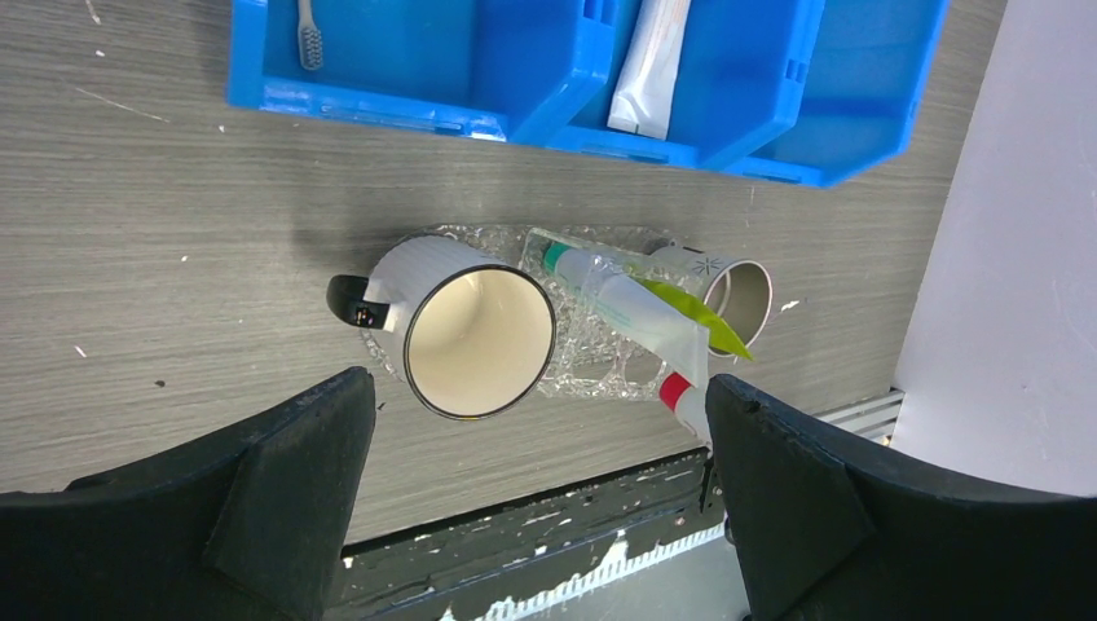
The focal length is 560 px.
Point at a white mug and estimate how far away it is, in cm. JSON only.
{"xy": [458, 316], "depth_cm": 39.5}
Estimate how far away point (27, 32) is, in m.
0.25
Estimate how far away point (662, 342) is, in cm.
31.9
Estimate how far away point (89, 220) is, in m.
0.28
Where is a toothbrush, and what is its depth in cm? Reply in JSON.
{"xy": [309, 44], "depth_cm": 29.5}
